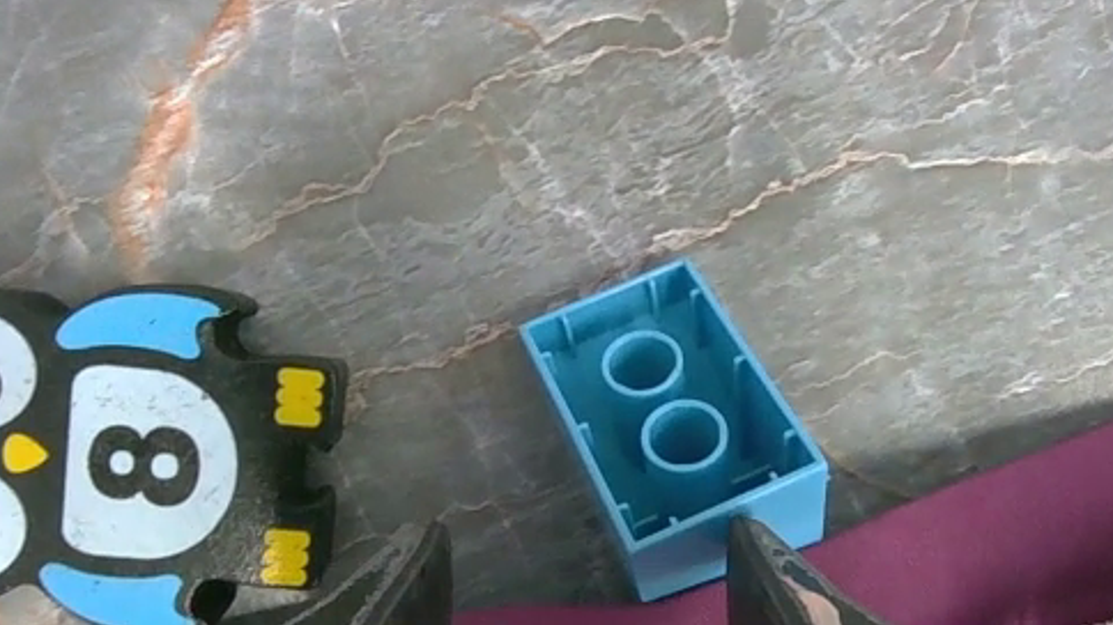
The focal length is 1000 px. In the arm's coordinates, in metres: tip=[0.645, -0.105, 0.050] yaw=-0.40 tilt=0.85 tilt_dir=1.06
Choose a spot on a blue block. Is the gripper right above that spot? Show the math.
Blue block: at (672, 426)
Where the gripper would land: (565, 520)
Offset right in the picture ≈ 0.013 m
Offset up in the picture ≈ 0.018 m
Picture right, in the arm's axes = (cos(yaw), sin(yaw)) = (cos(-0.40), sin(-0.40)) = (0.921, -0.389)
Picture up, in the arm's axes = (-sin(yaw), cos(yaw)) = (0.389, 0.921)
Move = offset right * picture right + offset up * picture up = 0.013 * (0.921, -0.389) + 0.018 * (0.389, 0.921) = (0.019, 0.012) m
Target = tip + move = (0.645, -0.105) + (0.019, 0.012) = (0.664, -0.093) m
Distance to move = sqrt(0.019^2 + 0.012^2) = 0.022 m
Lined up (within 0.02 m)? 0.022 >= 0.02, so no
